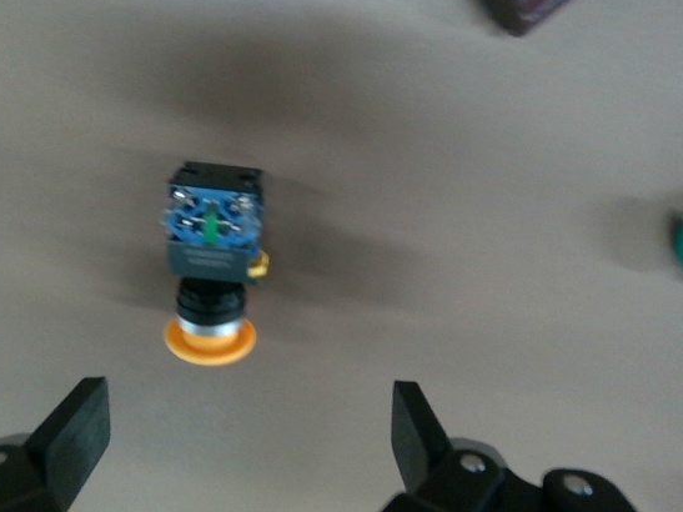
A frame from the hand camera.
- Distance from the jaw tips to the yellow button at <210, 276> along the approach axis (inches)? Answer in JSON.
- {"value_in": 1.2}
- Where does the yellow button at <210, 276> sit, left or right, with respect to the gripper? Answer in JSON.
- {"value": "left"}
